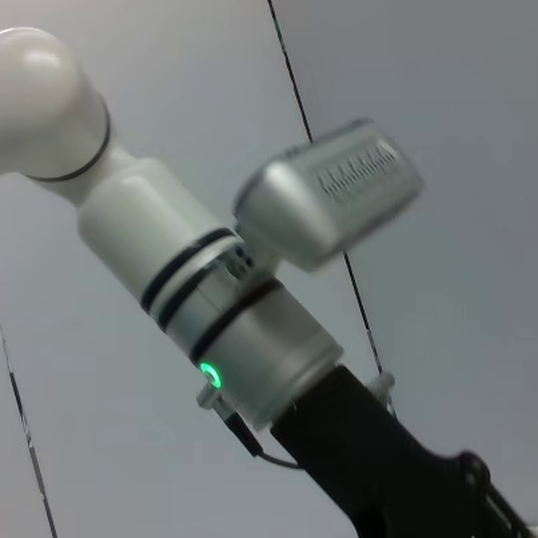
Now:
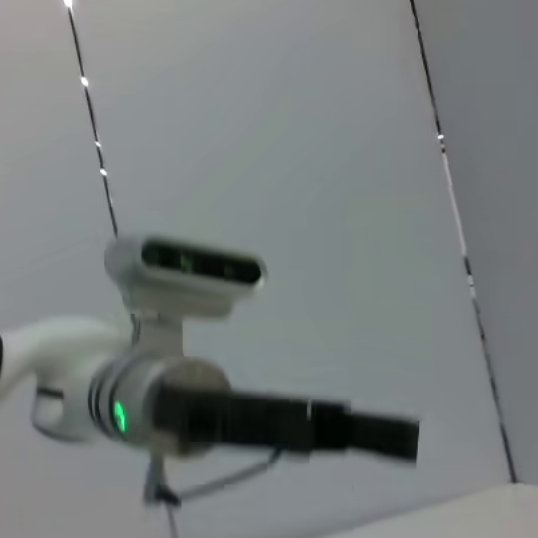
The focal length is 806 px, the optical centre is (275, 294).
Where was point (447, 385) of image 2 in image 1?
hidden
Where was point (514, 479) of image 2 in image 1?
hidden
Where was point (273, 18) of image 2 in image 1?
[143, 63]
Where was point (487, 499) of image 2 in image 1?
hidden
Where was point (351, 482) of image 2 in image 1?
[259, 532]
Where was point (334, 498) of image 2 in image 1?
out of view
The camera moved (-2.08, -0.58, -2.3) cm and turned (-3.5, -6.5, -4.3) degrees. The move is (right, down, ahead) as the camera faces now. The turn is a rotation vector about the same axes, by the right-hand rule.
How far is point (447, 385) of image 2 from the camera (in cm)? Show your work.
Match in image 1: hidden, so can't triangulate
Depth by eye: about 95.4 cm
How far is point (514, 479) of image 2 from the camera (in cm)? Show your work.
Match in image 1: hidden, so can't triangulate
Depth by eye: about 96.2 cm
